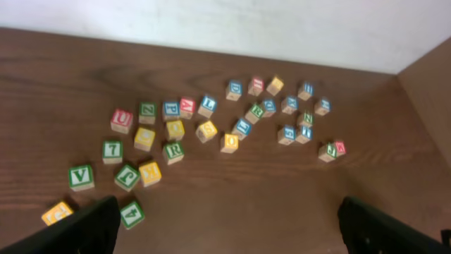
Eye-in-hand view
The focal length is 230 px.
Centering the claw on the yellow cube seen at column 60, row 211 means moving it 9.5 inches to the left and 7.1 inches down.
Depth-wise, along the approach, the yellow cube seen at column 60, row 211 lies in front of the fingers by 6.6 inches.
